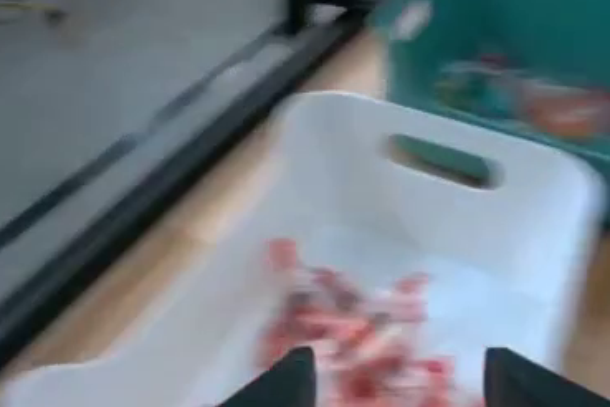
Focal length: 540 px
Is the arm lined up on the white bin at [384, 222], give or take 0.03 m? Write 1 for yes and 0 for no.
1
